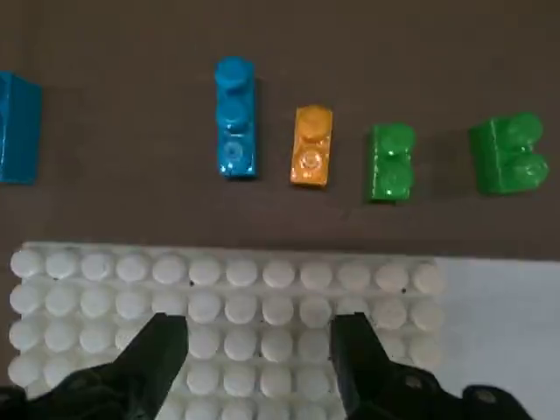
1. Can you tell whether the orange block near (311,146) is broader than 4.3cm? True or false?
false
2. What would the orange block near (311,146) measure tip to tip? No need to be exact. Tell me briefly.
Looks like 6cm.
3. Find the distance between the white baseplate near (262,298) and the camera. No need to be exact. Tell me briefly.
Around 29cm.
